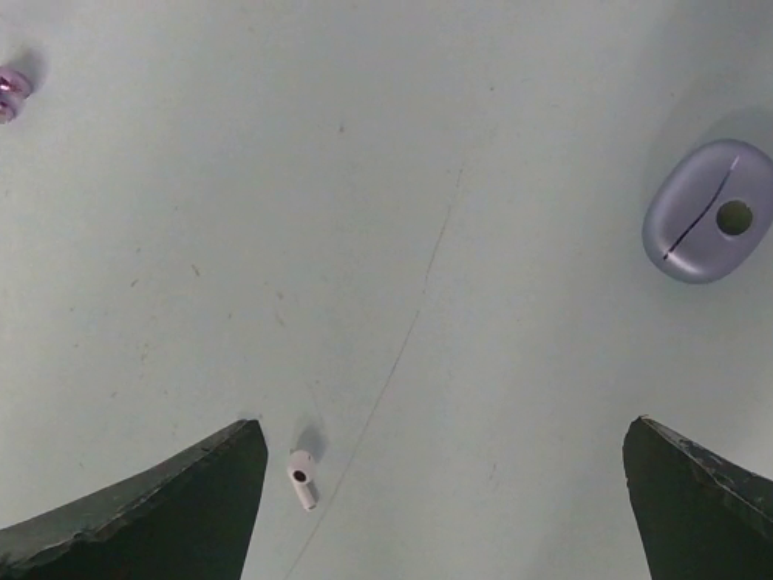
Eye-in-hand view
To avoid the lavender charging case located at 720,193, does the gripper go right or left?

left

Say the robot moves its gripper 70 mm forward in the direction it's pointing. Would the fingertips end up short of where they'd be level with the lavender charging case located at 720,193?

yep

